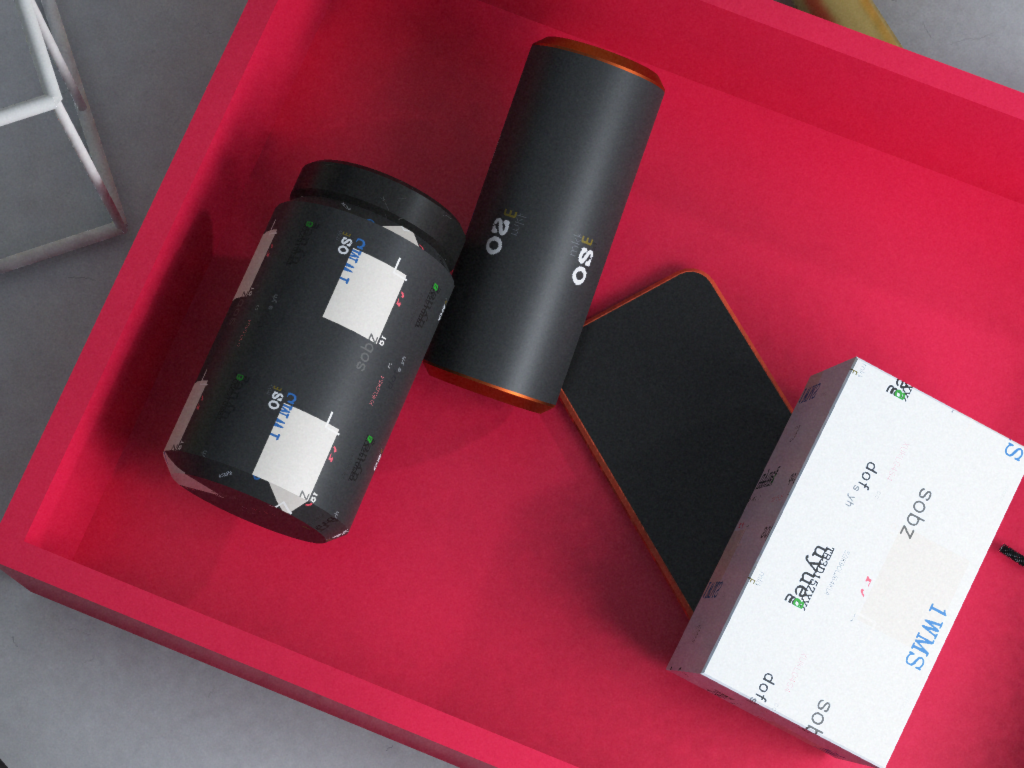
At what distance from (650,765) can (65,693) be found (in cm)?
22.1

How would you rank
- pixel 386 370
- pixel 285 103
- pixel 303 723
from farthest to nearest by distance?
pixel 285 103
pixel 303 723
pixel 386 370

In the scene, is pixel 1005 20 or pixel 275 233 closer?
pixel 275 233

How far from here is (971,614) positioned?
31.16 inches

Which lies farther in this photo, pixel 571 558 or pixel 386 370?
pixel 571 558

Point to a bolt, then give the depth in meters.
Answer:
(1012, 554), 0.791 meters

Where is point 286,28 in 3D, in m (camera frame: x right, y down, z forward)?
(-0.087, -0.137, 0.803)

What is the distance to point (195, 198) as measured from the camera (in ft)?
2.524

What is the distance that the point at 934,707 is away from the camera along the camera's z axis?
782 millimetres

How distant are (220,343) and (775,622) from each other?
21.7 cm

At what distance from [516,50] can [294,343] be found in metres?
0.193

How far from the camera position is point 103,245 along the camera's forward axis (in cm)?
82.9

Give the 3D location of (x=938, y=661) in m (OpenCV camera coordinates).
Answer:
(0.161, 0.105, 0.787)

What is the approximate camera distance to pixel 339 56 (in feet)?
2.781

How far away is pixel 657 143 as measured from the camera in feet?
2.753

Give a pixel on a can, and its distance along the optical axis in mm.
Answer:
(545, 223), 759 mm

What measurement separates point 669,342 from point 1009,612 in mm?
165

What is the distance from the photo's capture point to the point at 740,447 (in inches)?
31.46

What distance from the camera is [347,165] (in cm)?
74.4
